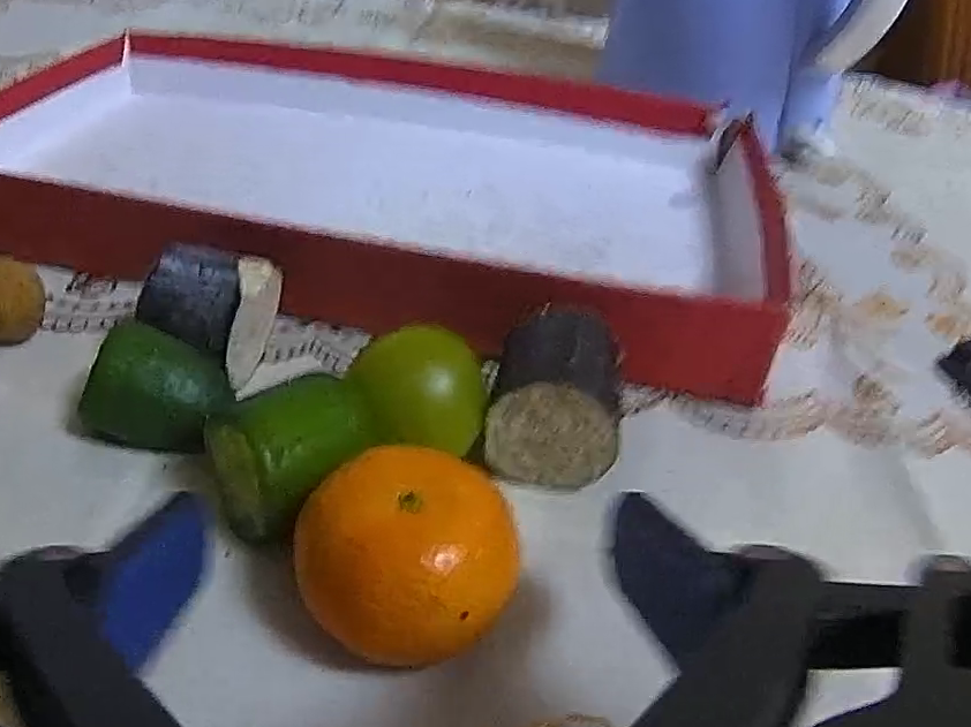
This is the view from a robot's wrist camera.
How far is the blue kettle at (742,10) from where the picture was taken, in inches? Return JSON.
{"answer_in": 16.8}

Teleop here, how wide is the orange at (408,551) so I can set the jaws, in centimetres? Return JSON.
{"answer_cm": 4.2}

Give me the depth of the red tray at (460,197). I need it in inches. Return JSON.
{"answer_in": 14.0}

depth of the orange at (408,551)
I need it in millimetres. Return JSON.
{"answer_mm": 149}

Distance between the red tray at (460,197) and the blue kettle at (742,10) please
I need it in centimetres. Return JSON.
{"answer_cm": 20.9}

